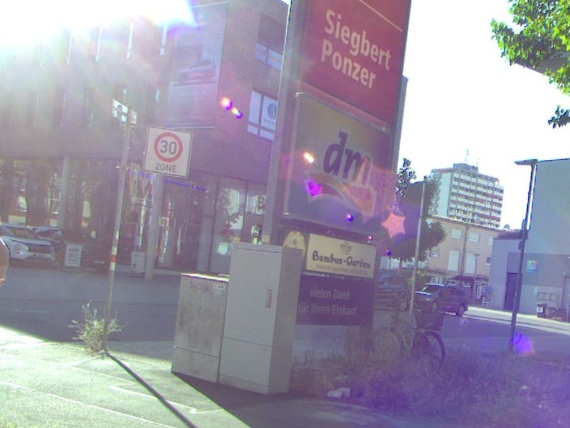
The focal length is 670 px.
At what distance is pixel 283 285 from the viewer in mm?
7157

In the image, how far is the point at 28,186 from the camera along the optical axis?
165 ft

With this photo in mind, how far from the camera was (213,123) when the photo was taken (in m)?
30.8

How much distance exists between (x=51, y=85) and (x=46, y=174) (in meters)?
11.5

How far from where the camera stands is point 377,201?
9.54m

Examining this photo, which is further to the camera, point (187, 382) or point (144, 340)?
point (144, 340)

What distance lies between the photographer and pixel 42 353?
9380 millimetres

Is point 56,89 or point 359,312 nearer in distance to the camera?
point 359,312

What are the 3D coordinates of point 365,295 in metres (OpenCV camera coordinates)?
(1.13, 1.09, 9.39)

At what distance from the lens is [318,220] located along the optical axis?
28.2 feet

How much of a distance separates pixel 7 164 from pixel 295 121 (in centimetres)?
3936

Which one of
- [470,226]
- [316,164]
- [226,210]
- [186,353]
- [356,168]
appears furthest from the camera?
[470,226]

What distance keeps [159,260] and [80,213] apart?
5834mm

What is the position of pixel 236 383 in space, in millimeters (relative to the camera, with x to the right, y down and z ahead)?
(-516, 1767, 7399)

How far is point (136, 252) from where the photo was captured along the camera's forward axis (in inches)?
1464

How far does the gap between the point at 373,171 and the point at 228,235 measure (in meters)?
28.6

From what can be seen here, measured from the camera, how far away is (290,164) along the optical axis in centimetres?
827

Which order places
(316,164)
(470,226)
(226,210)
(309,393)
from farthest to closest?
(470,226)
(226,210)
(316,164)
(309,393)

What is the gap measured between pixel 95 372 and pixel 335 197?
3442mm

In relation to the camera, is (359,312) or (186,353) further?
(359,312)

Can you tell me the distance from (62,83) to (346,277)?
32968 mm

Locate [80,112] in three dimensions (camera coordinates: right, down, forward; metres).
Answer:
(-9.90, -4.75, 37.60)

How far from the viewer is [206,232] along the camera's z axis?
3725 centimetres
